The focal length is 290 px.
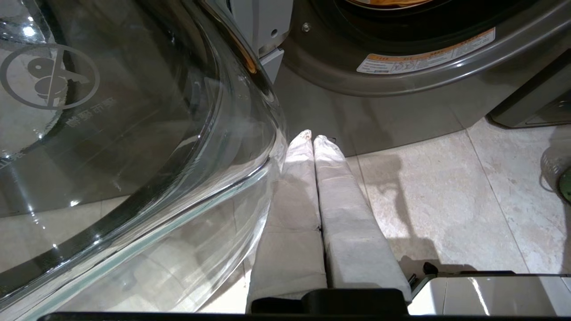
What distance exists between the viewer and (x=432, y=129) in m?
0.713

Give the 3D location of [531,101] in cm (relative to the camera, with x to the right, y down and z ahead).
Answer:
(58.7, -14.1, 68.3)

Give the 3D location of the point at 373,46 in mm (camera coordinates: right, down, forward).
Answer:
(131, -170, 428)

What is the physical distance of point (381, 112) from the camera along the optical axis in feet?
1.838

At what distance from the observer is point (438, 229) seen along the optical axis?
2.282ft

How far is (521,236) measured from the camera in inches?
27.13

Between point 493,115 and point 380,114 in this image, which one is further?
point 493,115

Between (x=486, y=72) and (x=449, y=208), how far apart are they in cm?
34.3

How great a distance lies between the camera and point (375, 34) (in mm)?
413

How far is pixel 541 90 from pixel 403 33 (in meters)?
0.450

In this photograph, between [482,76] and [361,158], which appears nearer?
[482,76]

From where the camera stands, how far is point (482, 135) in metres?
0.782

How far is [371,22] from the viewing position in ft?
1.353

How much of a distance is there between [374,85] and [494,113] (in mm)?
501

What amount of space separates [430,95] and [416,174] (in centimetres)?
26.6

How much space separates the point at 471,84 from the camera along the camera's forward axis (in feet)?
1.796

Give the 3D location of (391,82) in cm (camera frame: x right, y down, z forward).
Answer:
(18.2, -13.6, 49.8)

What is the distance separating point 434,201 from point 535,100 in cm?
32.9

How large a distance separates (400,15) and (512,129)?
58.6 cm

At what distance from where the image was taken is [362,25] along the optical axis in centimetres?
39.9

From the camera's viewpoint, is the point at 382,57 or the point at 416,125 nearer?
the point at 382,57
